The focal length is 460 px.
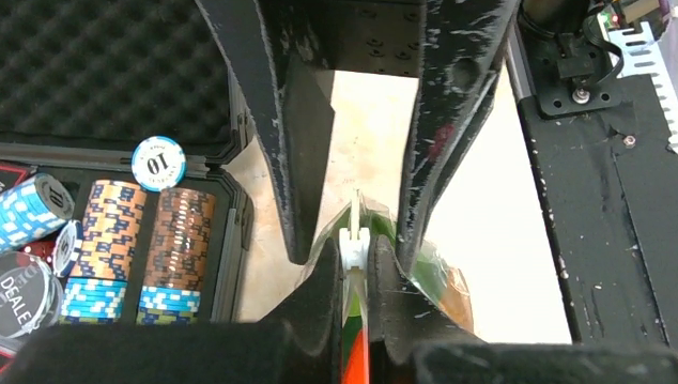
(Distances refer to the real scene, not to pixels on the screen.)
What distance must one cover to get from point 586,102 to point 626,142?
4.6 centimetres

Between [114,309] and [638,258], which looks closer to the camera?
[114,309]

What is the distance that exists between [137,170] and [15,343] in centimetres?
13.8

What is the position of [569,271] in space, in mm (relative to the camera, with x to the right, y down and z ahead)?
(178, 61, 348)

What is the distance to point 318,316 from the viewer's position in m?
0.084

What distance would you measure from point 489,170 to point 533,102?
0.072 m

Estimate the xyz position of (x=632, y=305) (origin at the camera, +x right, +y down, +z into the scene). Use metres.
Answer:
(0.222, 0.086, 0.337)

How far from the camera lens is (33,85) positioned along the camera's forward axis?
356mm

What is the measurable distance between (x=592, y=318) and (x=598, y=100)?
0.177 metres

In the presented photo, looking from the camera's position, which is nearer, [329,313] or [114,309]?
[329,313]

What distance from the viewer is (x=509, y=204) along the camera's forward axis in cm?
36.9

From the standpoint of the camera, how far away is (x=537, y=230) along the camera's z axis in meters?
0.361

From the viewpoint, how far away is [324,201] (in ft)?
1.254

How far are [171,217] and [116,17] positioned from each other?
14.8 cm

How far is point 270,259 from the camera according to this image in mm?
372

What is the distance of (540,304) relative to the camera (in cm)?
34.6

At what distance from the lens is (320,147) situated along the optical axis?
0.170 metres

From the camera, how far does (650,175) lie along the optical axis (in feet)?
1.174

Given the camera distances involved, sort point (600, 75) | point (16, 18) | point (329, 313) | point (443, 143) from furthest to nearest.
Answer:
point (600, 75), point (16, 18), point (443, 143), point (329, 313)

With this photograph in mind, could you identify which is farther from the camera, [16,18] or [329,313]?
[16,18]

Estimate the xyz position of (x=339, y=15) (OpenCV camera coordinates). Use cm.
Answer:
(0.0, -5.5, 14.3)

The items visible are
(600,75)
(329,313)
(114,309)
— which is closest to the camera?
(329,313)

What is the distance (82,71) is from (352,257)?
0.312 metres
